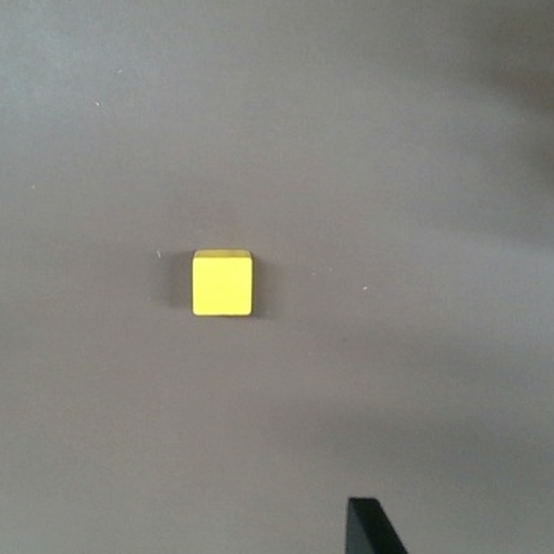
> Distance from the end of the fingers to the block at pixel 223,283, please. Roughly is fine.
36 centimetres.
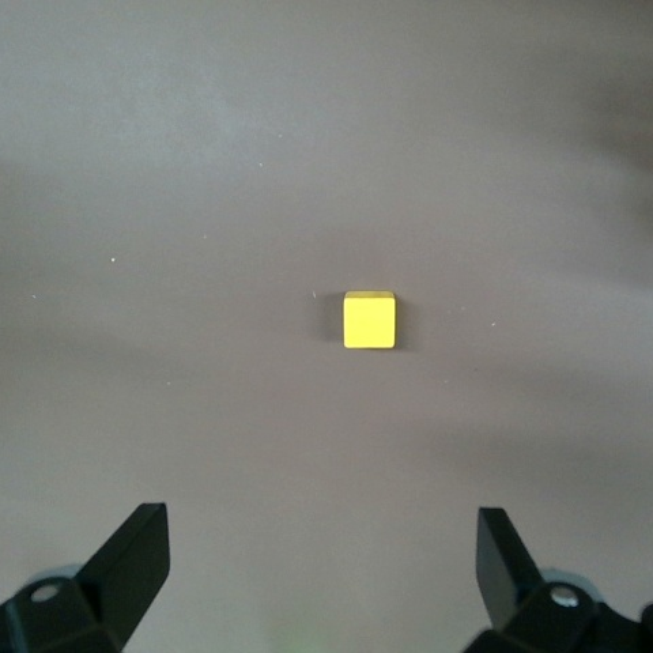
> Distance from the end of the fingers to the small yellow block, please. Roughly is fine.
36 centimetres.
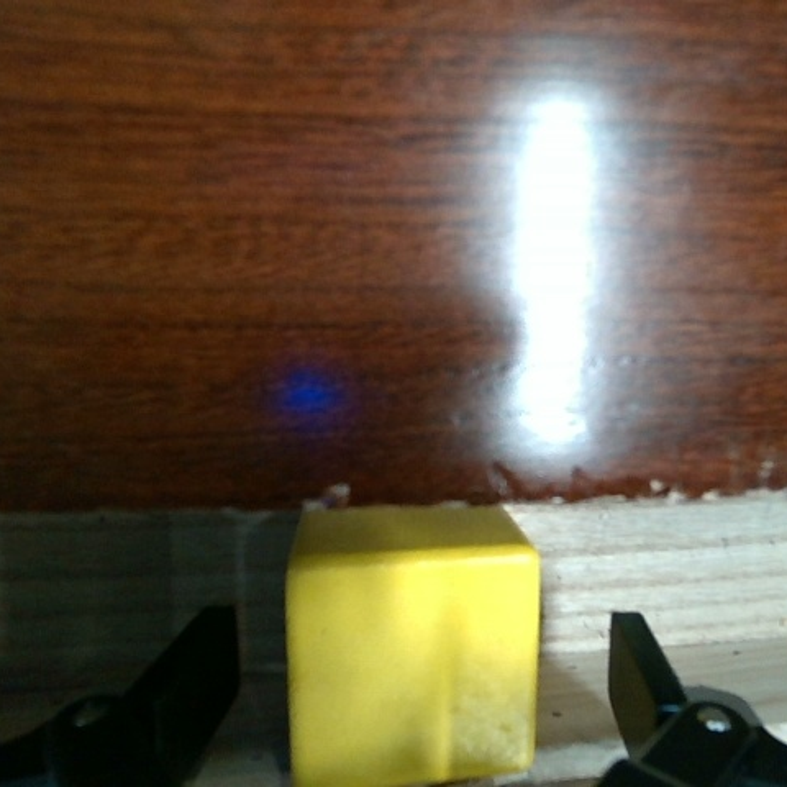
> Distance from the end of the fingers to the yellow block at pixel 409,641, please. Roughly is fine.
4 centimetres.
